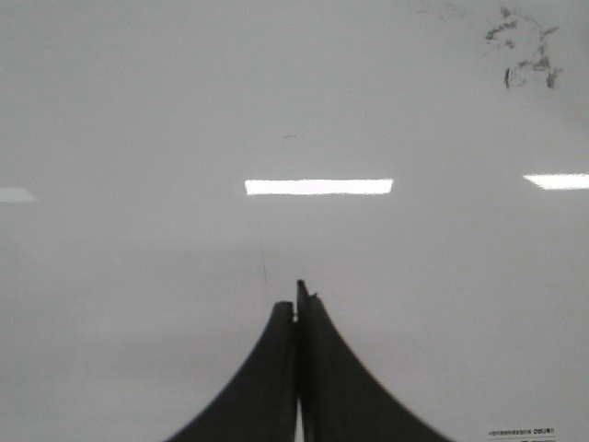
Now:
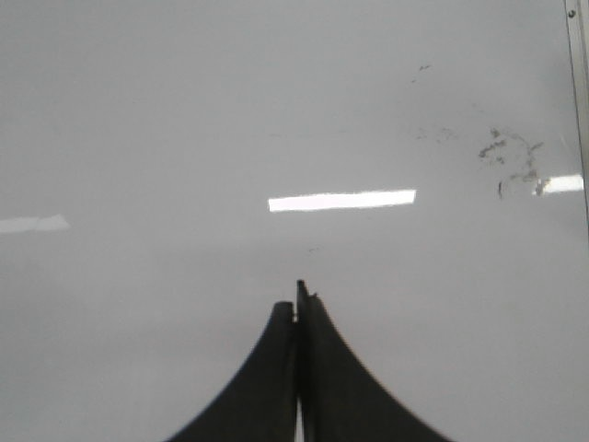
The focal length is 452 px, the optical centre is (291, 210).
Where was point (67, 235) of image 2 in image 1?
out of view
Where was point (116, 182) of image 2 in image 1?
[55, 42]
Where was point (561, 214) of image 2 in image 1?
[574, 108]
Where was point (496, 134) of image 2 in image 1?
[506, 14]
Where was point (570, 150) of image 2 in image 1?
[586, 39]
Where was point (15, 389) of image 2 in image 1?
out of view
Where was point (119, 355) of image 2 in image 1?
[47, 246]
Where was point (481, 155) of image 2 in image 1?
[489, 36]
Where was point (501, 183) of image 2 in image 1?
[508, 70]
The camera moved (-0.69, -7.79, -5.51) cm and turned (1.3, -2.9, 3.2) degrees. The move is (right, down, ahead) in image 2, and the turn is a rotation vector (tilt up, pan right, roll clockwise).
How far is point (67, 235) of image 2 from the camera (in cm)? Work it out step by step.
Same point in image 1: out of view, so can't triangulate
Depth by eye ≈ 38.9 cm
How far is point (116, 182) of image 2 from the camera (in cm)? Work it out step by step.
Same point in image 1: (55, 42)
Lens distortion: small
With the camera's turn undone = (55, 42) rotated by (-1.3, 2.9, -3.2) degrees = (77, 70)
Parallax in y = 70 - 182 = -112 px
Pixels from centre = 70 - 210 = -140 px
Depth = (focal length × move down - pixels from centre × move ahead) / parallax = (452 × (-7.79) - (-140) × (-5.51)) / (-112) = (-3521.08 - 771.4) / (-112) = -4292.48 / (-112) = 38.3 cm
